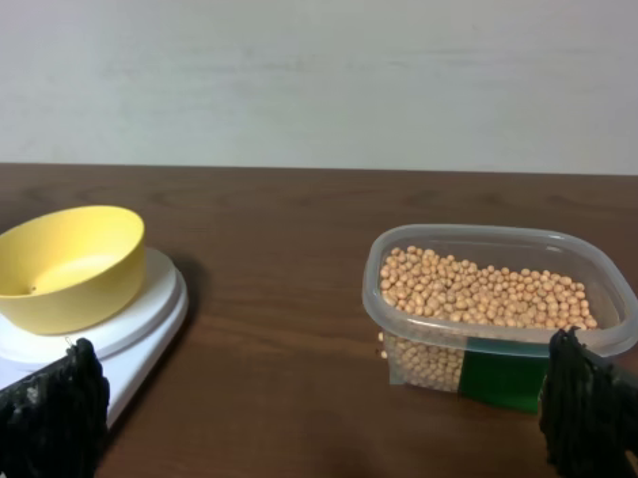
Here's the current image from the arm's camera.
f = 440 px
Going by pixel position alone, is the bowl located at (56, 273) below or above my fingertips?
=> In the shot, the bowl located at (56, 273) is above the fingertips.
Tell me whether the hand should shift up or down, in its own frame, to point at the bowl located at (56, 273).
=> Go down.
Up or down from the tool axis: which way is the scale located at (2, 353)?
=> You'd move down.
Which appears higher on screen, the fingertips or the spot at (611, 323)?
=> The spot at (611, 323) is higher in the picture.
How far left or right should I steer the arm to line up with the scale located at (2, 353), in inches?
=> Looks like 8.8 in left.
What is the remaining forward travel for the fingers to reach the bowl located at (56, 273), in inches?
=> 9.3 in ahead.
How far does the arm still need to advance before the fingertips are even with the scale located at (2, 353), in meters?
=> Estimated 0.172 m.
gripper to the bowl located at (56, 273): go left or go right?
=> Looks like left.
